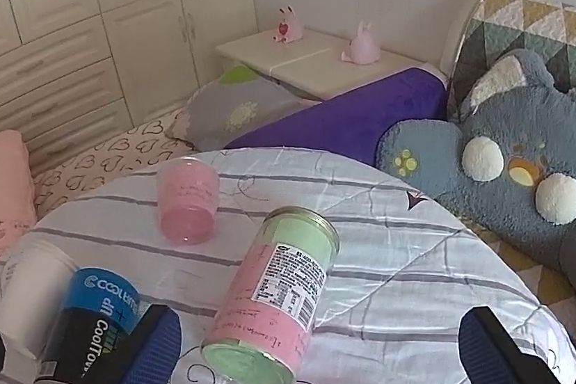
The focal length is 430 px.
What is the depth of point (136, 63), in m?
1.853
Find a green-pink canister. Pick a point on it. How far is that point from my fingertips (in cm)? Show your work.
Where the fingertips would meet: at (321, 318), depth ≈ 12.9 cm
Green-pink canister: at (274, 298), depth ≈ 27.1 cm
Forward = object depth − fingertip depth = 27.1 − 12.9 = 14.2 cm
Right of the fingertips ≈ -2.9 cm
Down from the fingertips ≈ 2.7 cm
Total distance = √(forward² + right² + down²) = √(14.2² + (-2.9)² + 2.7²) = 14.7 cm
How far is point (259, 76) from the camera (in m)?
1.459
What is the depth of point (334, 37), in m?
1.662
